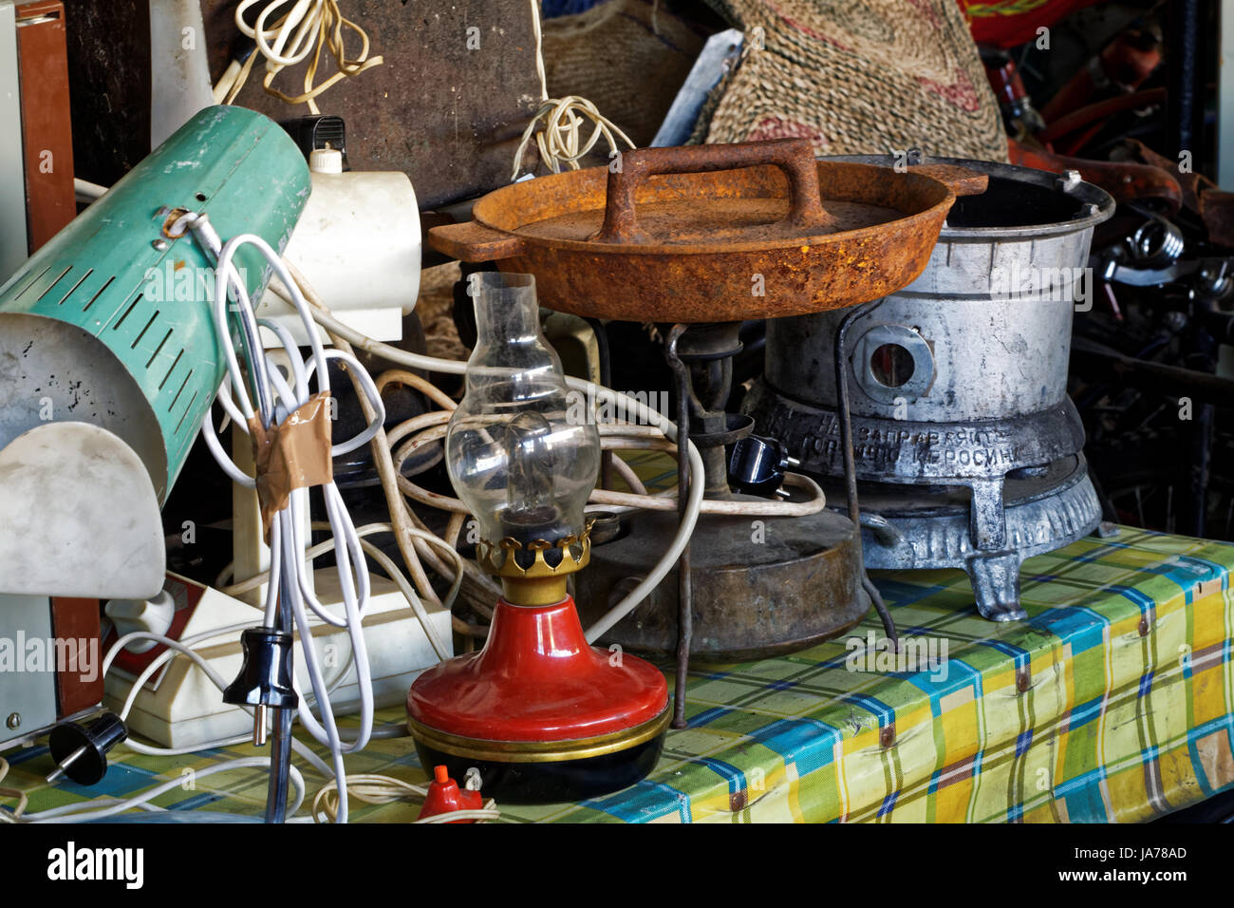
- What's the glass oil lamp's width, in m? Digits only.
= 0.11
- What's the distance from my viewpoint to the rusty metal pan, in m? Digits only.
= 1.27
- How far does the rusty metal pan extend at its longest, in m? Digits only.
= 0.31
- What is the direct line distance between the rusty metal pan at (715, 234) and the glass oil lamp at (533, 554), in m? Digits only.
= 0.24
